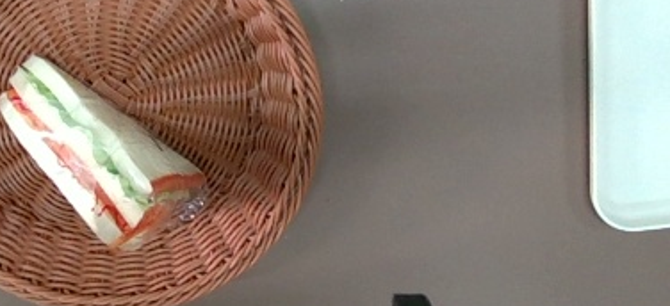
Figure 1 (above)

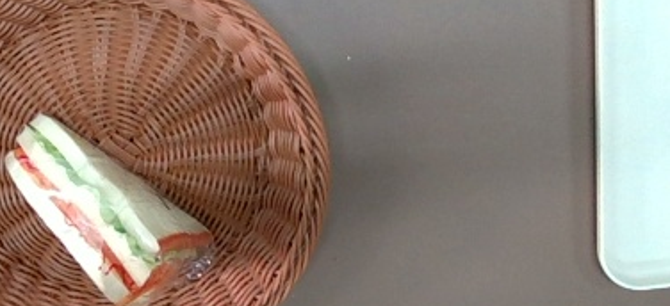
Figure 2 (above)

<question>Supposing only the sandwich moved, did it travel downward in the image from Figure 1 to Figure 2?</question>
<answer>Yes</answer>
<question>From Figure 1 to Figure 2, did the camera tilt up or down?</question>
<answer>Up</answer>
